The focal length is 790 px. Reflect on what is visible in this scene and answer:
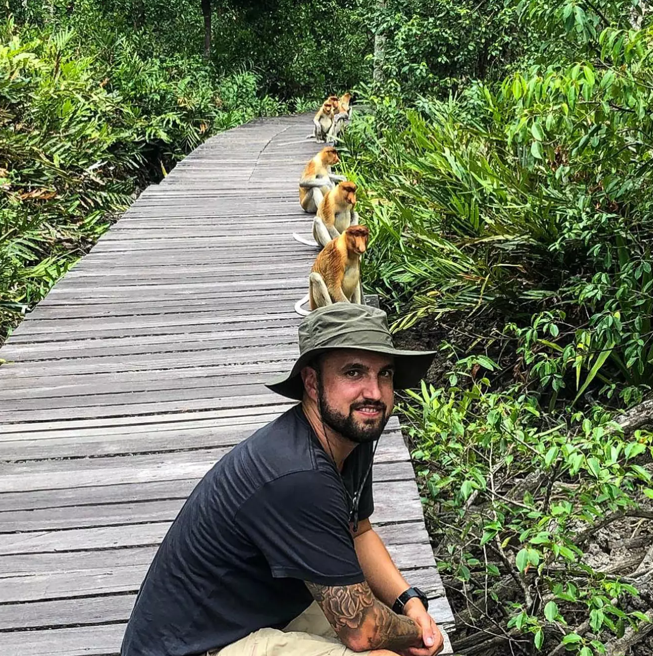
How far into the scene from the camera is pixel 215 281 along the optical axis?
5.92 meters

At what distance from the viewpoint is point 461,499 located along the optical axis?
3.29 metres

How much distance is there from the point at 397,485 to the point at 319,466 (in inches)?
56.6

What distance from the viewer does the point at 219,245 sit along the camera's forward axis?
6.90 metres

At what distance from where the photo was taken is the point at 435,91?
10940mm

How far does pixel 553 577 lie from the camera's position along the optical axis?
2.92 meters

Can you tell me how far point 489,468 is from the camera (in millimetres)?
3393

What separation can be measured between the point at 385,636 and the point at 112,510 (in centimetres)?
152

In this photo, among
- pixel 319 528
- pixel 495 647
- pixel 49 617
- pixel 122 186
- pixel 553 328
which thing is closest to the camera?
pixel 319 528

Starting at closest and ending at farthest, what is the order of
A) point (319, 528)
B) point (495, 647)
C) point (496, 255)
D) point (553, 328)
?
1. point (319, 528)
2. point (495, 647)
3. point (553, 328)
4. point (496, 255)

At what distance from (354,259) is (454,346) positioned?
1.41m

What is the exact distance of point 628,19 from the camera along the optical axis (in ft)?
14.7

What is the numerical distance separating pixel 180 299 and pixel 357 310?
12.5 ft

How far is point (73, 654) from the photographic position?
2.32 metres

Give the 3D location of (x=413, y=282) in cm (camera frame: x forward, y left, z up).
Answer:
(603, -66, 35)

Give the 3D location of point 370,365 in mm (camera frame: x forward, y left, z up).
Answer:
(1836, -101, -86)

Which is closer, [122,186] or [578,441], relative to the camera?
[578,441]

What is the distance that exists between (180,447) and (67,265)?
4.28 meters

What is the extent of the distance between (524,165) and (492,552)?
3.53 metres

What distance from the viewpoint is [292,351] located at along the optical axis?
454cm

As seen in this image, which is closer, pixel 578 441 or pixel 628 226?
pixel 578 441

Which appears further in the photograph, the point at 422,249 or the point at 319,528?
the point at 422,249

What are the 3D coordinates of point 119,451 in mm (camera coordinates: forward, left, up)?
(3452, 897, -534)
